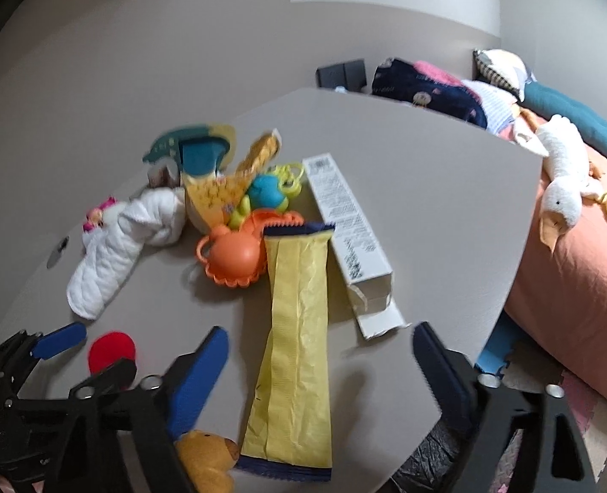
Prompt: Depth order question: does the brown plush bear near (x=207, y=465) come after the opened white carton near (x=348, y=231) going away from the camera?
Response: no

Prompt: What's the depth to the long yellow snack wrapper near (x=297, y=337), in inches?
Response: The camera is 4.7in from the long yellow snack wrapper near (x=297, y=337).

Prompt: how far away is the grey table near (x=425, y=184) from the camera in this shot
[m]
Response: 0.221m, roughly.

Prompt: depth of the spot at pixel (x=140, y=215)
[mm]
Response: The camera is 186mm from the spot at pixel (x=140, y=215).

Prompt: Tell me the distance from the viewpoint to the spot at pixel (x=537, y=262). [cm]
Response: Maybe 51.8cm.

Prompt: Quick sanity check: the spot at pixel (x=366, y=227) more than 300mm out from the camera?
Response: no

